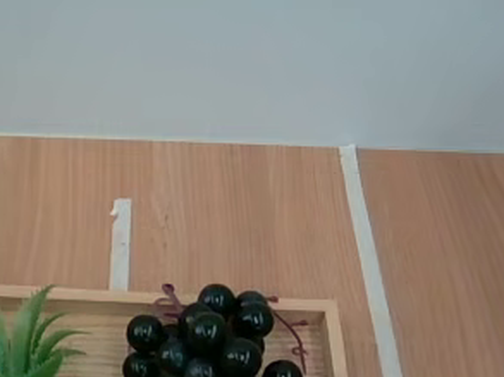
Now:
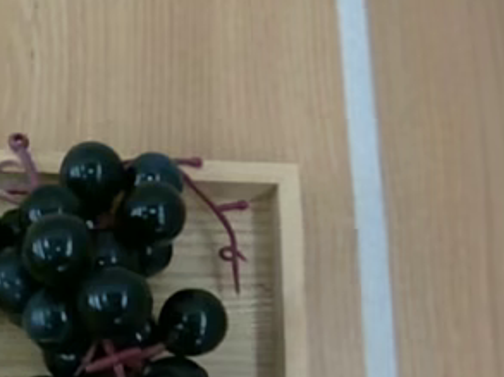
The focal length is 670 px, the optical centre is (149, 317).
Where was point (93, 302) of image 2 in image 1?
[230, 356]
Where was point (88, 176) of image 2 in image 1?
[215, 302]
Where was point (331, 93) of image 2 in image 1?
[352, 265]
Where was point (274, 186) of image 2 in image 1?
[322, 313]
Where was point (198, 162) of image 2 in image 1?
[276, 299]
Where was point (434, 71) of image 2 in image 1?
[416, 252]
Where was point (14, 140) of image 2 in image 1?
[165, 287]
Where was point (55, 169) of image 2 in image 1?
[192, 301]
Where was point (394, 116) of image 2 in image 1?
[393, 277]
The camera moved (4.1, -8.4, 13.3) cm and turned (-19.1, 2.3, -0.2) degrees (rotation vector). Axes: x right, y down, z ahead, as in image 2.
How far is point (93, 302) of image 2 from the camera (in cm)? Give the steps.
Match in image 1: (230, 356)
Lens distortion: small
Without the rotation = (230, 356) rotated by (19.1, -2.3, 0.2) degrees = (205, 128)
Shift in y = 128 − 302 = -174 px
Pixels from centre = 128 − 317 = -189 px
Depth = (focal length × move down − pixels from centre × move ahead) / shift = (670 × (-8.4) − (-189) × 13.3) / (-174) = (-5628 − (-2513.7)) / (-174) = -3114.3 / (-174) = 17.9 cm
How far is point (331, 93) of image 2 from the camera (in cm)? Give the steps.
Match in image 1: (352, 265)
Lens distortion: small
Without the rotation = (352, 265) rotated by (19.1, -2.3, 0.2) degrees = (340, 28)
Shift in y = 28 − 93 = -65 px
Pixels from centre = 28 − 317 = -289 px
Depth = (focal length × move down − pixels from centre × move ahead) / shift = (670 × (-8.4) − (-289) × 13.3) / (-65) = (-5628 − (-3843.7)) / (-65) = -1784.3 / (-65) = 27.5 cm
